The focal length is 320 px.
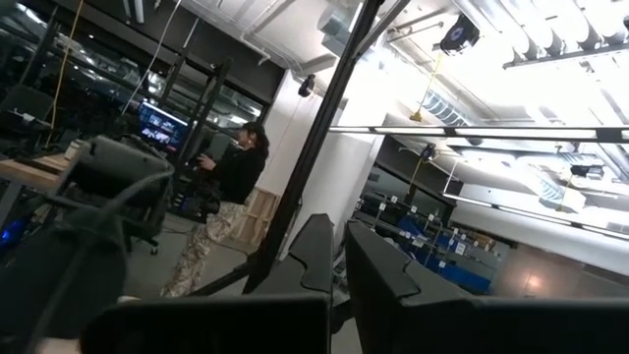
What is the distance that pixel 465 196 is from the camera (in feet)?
16.363

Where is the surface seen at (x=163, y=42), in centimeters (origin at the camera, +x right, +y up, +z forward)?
(-194.6, 174.7, 402.3)

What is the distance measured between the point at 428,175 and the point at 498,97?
7.131 feet

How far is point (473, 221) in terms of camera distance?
195.22 inches

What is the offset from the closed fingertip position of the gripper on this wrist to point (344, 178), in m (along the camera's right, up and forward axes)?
(0.359, 0.041, 4.124)

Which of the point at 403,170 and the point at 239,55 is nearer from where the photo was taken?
the point at 239,55

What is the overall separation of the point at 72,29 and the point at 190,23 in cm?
130.4

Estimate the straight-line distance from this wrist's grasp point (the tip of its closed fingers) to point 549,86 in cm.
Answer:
297.4

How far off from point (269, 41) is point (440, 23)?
2305 millimetres

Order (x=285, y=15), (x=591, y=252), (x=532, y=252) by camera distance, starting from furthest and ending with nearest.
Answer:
(x=532, y=252) > (x=591, y=252) > (x=285, y=15)

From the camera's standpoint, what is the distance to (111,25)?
12.327 feet

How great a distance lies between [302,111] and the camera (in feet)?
15.261

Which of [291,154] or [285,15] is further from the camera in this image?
[291,154]

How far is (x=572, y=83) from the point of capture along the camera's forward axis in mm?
2243

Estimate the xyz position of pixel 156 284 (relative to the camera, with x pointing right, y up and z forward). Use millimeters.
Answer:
(-1344, -879, 2660)

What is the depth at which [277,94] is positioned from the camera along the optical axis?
4.618 metres

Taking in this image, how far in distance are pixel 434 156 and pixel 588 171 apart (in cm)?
198.0

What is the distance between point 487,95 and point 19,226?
401.0 centimetres

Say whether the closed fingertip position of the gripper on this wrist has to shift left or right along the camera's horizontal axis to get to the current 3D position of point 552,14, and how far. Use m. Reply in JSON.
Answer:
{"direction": "right", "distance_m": 1.333}

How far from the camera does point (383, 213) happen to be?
479.8 cm

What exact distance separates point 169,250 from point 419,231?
3531 millimetres

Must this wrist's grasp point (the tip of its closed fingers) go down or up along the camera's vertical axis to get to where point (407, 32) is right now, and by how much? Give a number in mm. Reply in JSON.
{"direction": "up", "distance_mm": 1355}

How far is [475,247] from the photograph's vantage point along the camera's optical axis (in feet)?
15.908

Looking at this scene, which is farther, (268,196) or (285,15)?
(268,196)

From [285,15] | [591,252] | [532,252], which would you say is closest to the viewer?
[285,15]

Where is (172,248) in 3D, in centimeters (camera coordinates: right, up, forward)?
(-159.3, -75.3, 350.7)

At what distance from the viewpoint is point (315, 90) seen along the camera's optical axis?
4.511 metres
